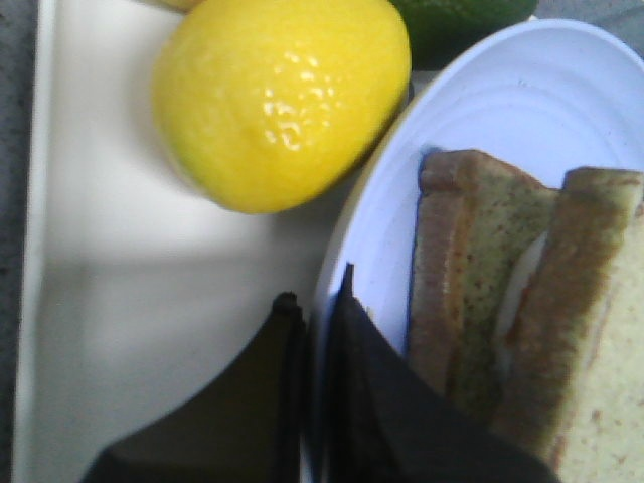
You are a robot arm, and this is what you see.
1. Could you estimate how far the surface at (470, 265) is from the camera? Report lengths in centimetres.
15.2 centimetres or so.
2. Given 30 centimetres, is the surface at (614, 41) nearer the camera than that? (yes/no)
yes
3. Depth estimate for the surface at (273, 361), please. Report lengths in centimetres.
8.7 centimetres, roughly.
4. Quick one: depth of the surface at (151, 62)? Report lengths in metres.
Roughly 0.142 metres from the viewpoint.
